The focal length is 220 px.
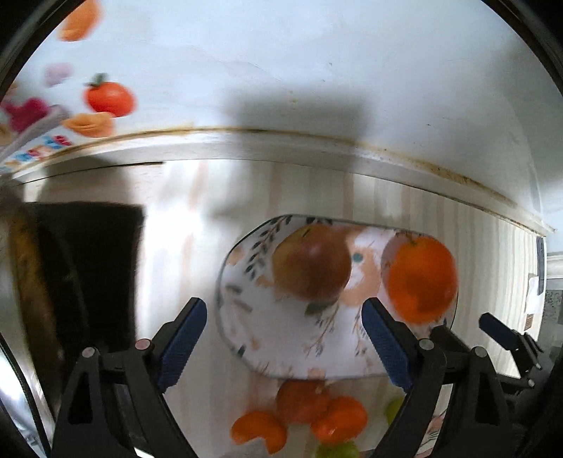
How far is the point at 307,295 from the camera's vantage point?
6.49 inches

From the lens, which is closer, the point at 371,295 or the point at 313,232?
the point at 313,232

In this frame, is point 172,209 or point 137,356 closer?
point 137,356

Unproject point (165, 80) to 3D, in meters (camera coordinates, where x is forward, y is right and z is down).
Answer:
(0.111, -0.089, -0.120)

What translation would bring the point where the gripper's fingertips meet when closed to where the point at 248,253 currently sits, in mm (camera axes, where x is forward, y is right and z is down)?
(67, -32, -22)

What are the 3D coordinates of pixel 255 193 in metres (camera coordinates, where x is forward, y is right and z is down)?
(0.224, -0.029, -0.048)

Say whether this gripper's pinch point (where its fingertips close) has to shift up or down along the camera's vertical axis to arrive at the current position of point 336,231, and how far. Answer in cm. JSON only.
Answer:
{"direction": "up", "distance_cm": 4.1}

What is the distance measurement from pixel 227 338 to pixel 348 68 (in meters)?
0.233

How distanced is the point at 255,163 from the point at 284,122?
6.6 centimetres

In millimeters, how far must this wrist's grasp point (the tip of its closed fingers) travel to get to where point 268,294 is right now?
79

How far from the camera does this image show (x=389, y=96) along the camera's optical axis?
4.64 inches

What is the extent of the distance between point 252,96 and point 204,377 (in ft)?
0.930

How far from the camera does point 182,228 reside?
0.216 m

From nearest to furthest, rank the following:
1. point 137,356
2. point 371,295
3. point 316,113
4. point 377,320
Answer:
point 137,356 → point 377,320 → point 316,113 → point 371,295

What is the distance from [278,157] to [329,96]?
0.311 ft

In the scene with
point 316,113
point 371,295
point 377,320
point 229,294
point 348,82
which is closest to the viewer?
point 377,320

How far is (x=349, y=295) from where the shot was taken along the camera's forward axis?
0.694 ft

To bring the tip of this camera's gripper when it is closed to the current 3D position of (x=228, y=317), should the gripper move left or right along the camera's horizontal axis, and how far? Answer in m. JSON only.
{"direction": "left", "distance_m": 0.051}

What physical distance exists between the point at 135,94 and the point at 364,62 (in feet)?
0.580

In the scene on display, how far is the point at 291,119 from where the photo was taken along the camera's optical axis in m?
0.168

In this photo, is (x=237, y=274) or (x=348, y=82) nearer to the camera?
(x=348, y=82)

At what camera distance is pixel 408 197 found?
9.28 inches

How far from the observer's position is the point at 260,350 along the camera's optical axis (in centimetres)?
19.0

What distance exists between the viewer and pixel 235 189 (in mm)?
224

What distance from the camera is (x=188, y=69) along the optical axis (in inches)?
4.11

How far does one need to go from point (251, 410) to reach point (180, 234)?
222 millimetres

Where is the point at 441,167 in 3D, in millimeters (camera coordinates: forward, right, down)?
(196, 188, -85)
